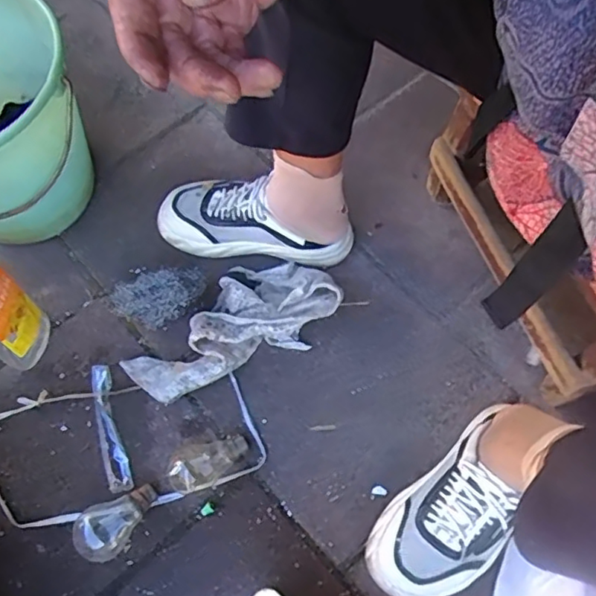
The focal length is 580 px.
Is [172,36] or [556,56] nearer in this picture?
[172,36]

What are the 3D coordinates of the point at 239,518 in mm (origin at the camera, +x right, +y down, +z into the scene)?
(-68, 249, 633)

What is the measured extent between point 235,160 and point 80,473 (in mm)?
478

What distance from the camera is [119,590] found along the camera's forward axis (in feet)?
1.934

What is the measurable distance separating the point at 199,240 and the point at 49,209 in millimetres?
192

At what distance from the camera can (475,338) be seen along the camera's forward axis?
736 mm

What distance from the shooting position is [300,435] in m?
0.674

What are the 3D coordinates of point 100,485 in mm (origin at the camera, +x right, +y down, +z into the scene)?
(-227, 215, 631)

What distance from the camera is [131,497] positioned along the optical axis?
24.17 inches

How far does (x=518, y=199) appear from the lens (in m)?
0.487

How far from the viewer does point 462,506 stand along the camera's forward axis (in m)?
0.579

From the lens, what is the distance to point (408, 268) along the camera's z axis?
2.563 feet

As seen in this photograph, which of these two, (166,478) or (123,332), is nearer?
(166,478)

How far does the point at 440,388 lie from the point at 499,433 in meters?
0.121

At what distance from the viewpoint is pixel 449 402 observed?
0.700 metres

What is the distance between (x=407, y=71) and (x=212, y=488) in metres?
0.675

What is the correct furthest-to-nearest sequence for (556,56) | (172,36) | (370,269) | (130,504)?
(370,269)
(130,504)
(556,56)
(172,36)

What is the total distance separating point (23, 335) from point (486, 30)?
552 mm

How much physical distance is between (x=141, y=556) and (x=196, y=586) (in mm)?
68

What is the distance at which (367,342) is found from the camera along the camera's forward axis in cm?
72.9

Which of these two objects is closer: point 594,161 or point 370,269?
point 594,161

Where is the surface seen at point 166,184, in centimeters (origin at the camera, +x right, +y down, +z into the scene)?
(-19.3, -16.3, 82.9)

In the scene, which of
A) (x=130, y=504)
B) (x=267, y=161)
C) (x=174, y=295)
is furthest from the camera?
(x=267, y=161)
